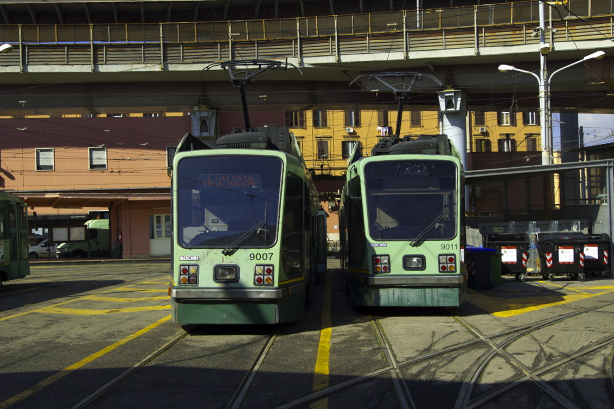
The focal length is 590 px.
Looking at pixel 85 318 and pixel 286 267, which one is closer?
pixel 286 267

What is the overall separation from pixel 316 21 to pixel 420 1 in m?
5.51

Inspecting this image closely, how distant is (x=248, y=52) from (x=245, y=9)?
3.52 meters

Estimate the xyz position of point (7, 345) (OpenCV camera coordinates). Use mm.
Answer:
(-4075, 1914, 7988)

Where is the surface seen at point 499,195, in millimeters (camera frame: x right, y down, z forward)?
(14519, -696, 44281)

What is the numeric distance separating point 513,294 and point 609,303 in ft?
7.64

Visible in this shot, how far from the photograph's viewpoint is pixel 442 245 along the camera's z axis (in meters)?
9.64

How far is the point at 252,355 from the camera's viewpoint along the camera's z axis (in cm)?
714

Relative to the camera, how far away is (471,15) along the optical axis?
2605 cm

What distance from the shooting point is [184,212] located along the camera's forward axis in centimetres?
847

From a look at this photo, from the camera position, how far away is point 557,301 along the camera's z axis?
1235 cm

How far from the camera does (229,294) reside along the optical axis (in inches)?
318

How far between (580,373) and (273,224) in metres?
4.25

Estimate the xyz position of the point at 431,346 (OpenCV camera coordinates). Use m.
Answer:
(1.61, 1.83, 7.58)

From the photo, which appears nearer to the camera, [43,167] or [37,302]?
[37,302]

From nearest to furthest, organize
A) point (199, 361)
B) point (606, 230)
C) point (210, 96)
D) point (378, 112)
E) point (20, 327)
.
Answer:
point (199, 361), point (20, 327), point (606, 230), point (210, 96), point (378, 112)

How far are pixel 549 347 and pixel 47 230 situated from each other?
40.0 meters

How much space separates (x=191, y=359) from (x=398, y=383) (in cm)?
254

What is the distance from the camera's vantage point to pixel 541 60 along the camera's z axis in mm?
22438

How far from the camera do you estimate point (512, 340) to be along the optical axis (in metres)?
7.94

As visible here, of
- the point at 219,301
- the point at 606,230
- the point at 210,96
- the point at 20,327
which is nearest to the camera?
the point at 219,301

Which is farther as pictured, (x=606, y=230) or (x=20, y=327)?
(x=606, y=230)

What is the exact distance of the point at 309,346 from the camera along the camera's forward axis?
25.2 feet
